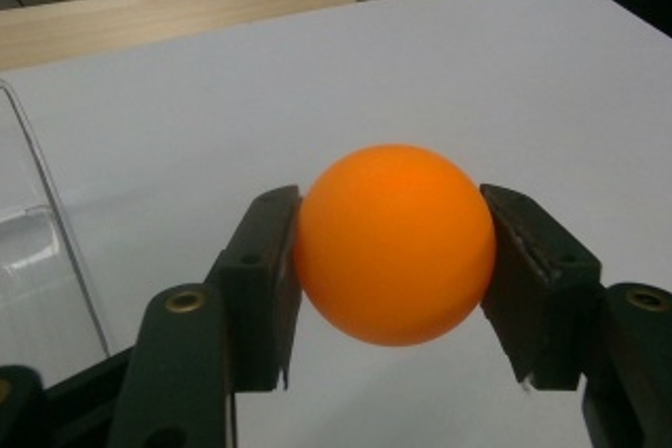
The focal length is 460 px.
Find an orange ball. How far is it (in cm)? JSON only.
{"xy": [396, 244], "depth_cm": 6.8}
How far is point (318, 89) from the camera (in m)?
0.32
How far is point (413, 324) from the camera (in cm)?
7.8
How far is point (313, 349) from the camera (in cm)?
20.5
